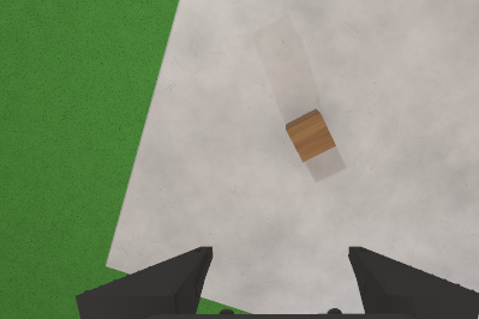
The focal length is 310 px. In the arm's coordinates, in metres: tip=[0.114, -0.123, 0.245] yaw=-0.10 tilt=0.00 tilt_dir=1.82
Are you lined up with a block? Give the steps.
Block: pixel (310, 134)
Spot straight below the gripper: (281, 161)
Error right in the picture ≈ 0.026 m
Error up in the picture ≈ 0.034 m
Picture right, in the arm's axes = (cos(yaw), sin(yaw)) = (cos(-0.10), sin(-0.10)) = (0.995, -0.100)
Picture up, in the arm's axes = (-sin(yaw), cos(yaw)) = (0.100, 0.995)
Move = error right × picture right + error up × picture up = 0.026 × (0.995, -0.100) + 0.034 × (0.100, 0.995) = (0.029, 0.031) m
New position = tip + move = (0.114, -0.123) + (0.029, 0.031) = (0.143, -0.092) m
Length of the move = √(0.029² + 0.031²) = 0.042 m
Lined up (within 0.02 m)? 0.042 ≥ 0.02, so no
